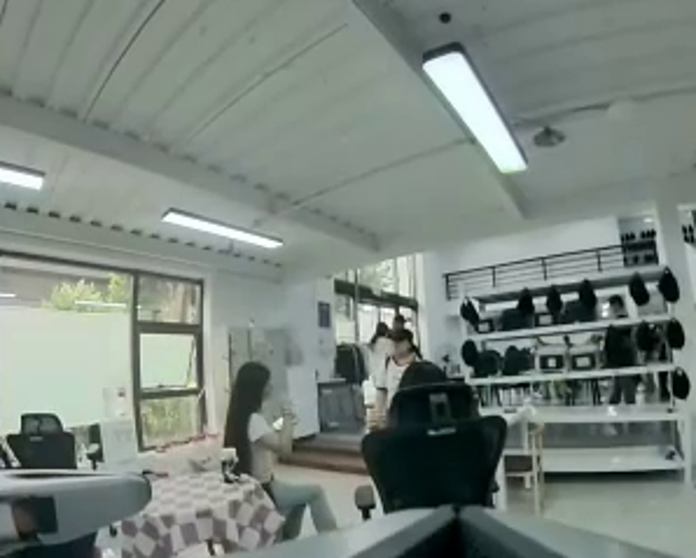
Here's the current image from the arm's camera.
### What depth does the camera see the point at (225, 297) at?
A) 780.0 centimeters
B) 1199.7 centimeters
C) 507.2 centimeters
C) 507.2 centimeters

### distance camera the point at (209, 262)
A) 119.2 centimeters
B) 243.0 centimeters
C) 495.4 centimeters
C) 495.4 centimeters

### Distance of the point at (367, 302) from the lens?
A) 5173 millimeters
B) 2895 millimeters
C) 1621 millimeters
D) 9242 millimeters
A) 5173 millimeters

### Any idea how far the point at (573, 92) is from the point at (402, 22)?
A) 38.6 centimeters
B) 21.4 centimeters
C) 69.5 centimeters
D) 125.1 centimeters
D) 125.1 centimeters

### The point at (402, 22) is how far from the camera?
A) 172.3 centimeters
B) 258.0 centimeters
A) 172.3 centimeters

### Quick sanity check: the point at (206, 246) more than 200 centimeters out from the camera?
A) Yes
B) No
A) Yes

